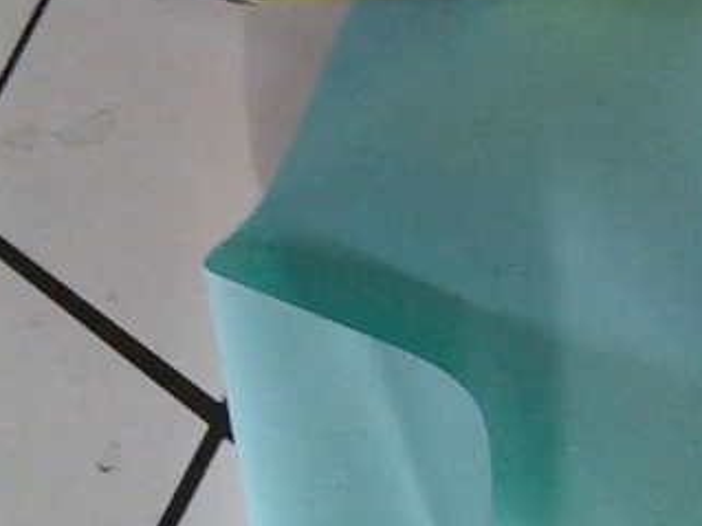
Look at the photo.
In camera coordinates, the spot at pixel (23, 168) has a depth of 0.19 m.
Of the spot at pixel (238, 192) and the spot at pixel (520, 293), the one in front from the camera's view is the spot at pixel (520, 293).
Of the spot at pixel (676, 122) and the spot at pixel (7, 348), the one sitting further away is the spot at pixel (7, 348).
The estimated distance from the spot at pixel (423, 516) to the spot at pixel (23, 168) is 0.12 m.
The Euclidean distance from the spot at pixel (238, 192) to the spot at pixel (7, 348) measures 0.06 m.
The depth of the spot at pixel (593, 351) is 0.11 m.
